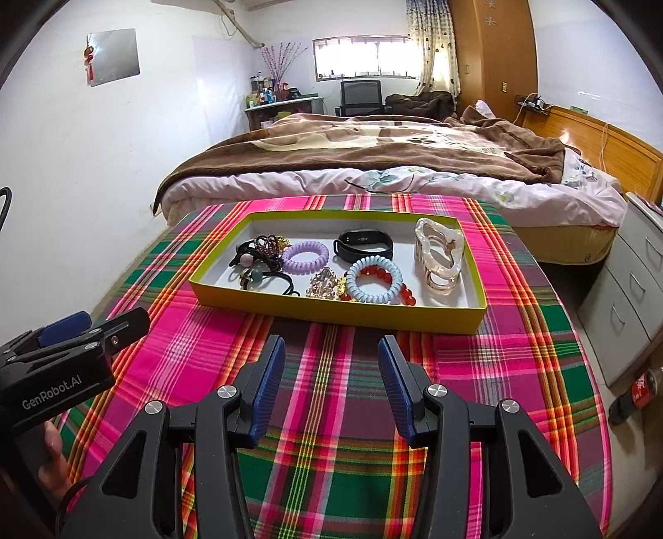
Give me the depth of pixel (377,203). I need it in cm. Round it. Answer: 39 cm.
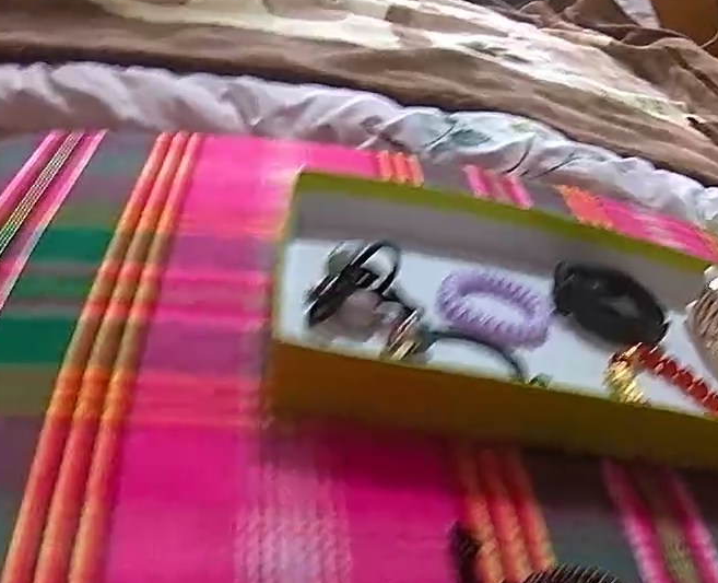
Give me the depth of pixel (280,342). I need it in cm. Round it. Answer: 21 cm.
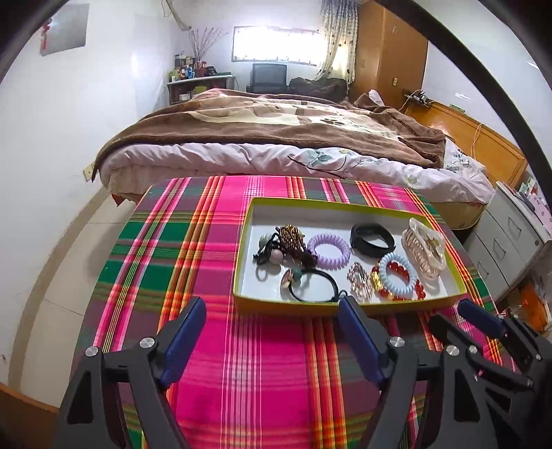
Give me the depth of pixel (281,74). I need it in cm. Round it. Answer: 199 cm.
